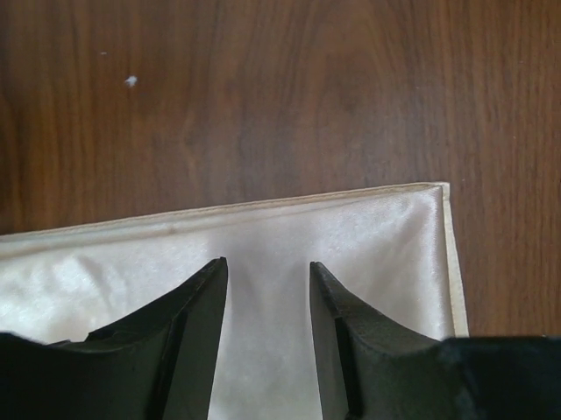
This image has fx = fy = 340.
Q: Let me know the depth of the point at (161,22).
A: approximately 17.7 cm
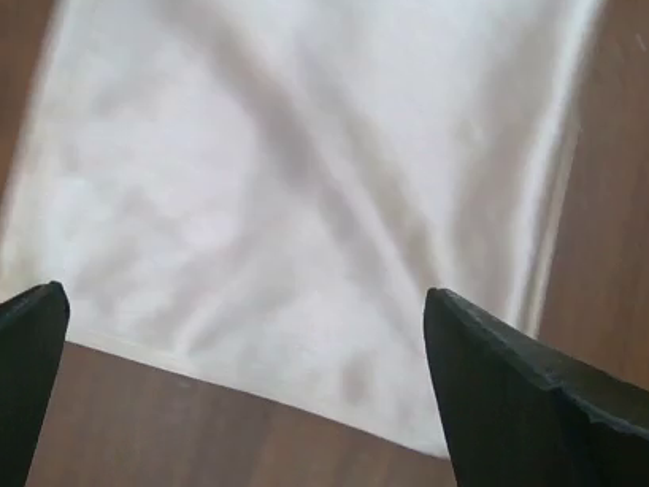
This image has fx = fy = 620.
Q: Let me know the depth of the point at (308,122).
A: approximately 29.9 cm
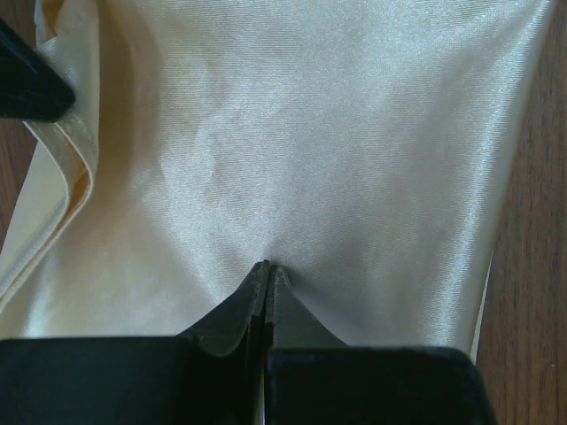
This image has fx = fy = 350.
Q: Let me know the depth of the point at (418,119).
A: approximately 12.6 cm
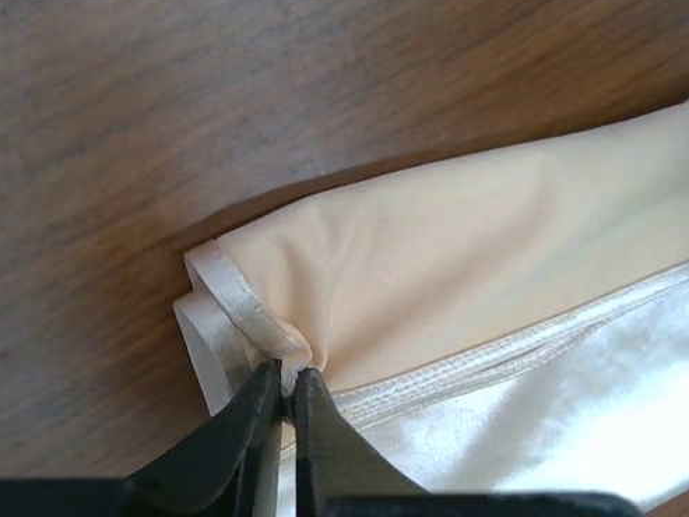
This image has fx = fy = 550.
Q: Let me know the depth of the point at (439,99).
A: approximately 15.6 cm
